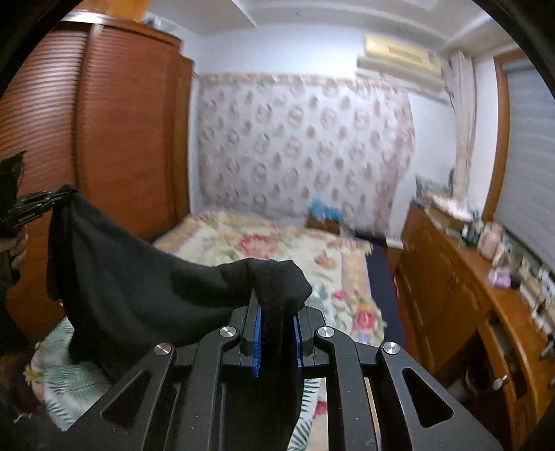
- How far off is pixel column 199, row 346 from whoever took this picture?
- I'd say 0.07m.
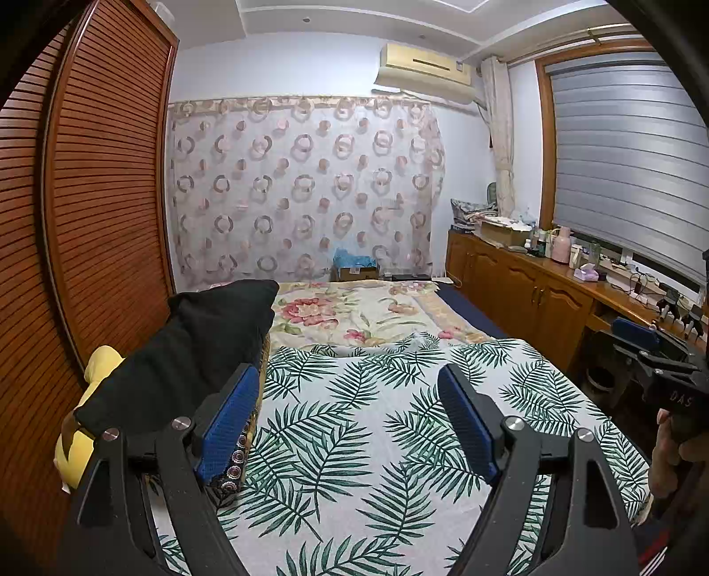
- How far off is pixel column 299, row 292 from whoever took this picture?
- I'd say 1.34m.
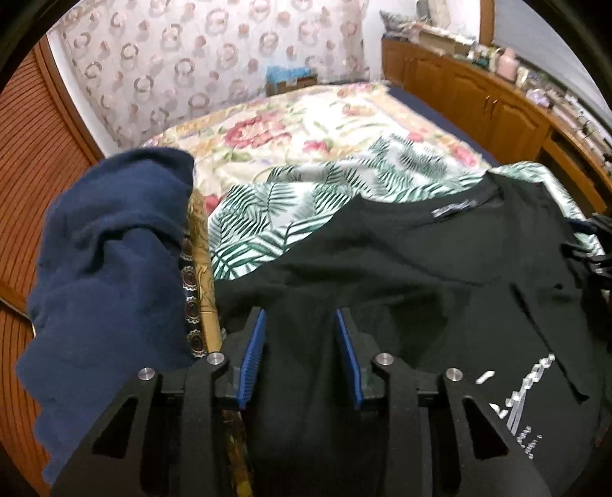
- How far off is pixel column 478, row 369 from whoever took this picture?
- I'd say 0.11m.
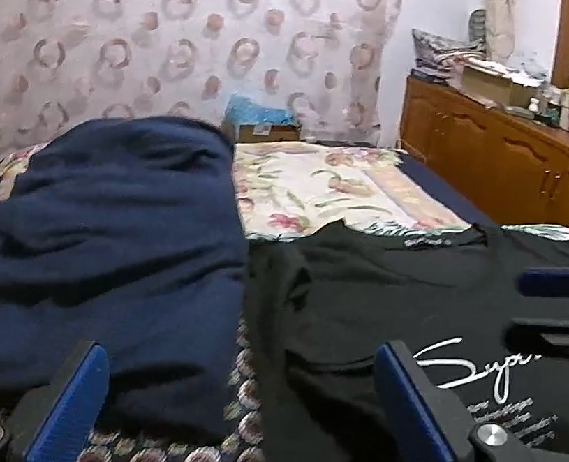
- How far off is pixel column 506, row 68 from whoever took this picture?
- I'd say 1.74m.
